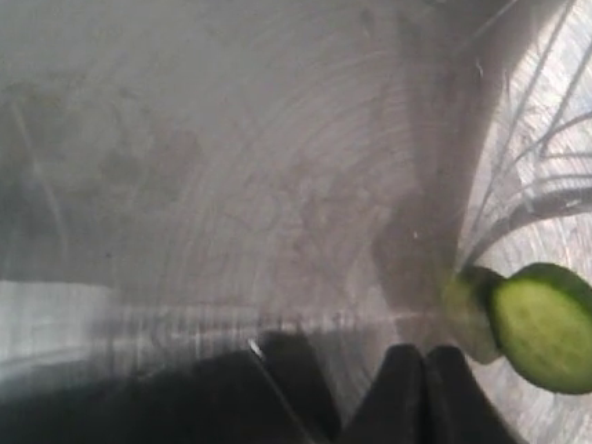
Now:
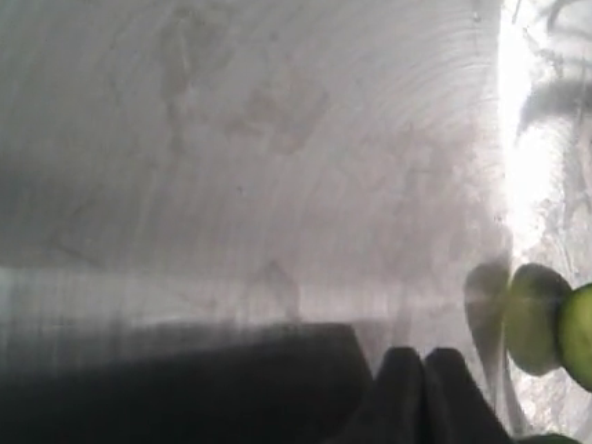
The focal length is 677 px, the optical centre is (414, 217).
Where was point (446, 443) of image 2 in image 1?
on the gripper
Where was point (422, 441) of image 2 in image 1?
on the gripper
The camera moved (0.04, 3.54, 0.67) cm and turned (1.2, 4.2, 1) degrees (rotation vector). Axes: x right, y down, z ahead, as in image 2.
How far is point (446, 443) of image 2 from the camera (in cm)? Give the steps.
Match in image 1: it moves with the camera, so can't triangulate
Depth by eye ≈ 8.4 cm
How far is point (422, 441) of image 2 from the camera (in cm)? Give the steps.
Match in image 1: it moves with the camera, so can't triangulate
Depth by eye ≈ 9.2 cm
